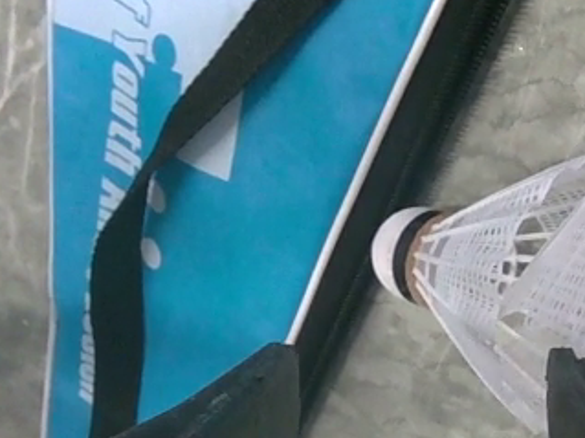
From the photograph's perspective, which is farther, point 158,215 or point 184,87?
point 158,215

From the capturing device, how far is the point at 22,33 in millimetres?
363

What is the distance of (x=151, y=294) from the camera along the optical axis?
314mm

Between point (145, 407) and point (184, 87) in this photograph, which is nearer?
point (184, 87)

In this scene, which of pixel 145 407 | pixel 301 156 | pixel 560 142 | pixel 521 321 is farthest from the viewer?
pixel 145 407

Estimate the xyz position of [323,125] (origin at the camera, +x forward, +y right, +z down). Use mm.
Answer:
(232, 10, -27)

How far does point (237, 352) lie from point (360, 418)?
1.91 inches

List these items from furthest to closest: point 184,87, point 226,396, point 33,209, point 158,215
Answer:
point 33,209
point 158,215
point 184,87
point 226,396

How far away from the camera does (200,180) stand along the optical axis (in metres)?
0.27

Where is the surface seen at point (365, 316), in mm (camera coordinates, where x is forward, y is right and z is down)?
(254, 24, 31)

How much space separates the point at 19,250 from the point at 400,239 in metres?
0.25

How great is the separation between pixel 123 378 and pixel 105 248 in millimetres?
61

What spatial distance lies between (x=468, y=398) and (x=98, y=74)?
0.17 metres

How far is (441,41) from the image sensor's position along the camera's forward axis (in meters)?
0.20

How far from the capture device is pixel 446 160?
0.721 feet

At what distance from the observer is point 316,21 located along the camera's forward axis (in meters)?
0.23

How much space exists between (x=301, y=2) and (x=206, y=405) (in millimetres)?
144

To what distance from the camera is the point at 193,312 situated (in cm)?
29.5

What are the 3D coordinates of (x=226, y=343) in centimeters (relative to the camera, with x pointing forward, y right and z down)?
(28.3, -2.2, 4.3)

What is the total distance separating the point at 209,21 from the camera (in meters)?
0.26

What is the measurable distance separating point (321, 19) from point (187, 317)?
0.408ft

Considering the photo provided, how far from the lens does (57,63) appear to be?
1.033 ft
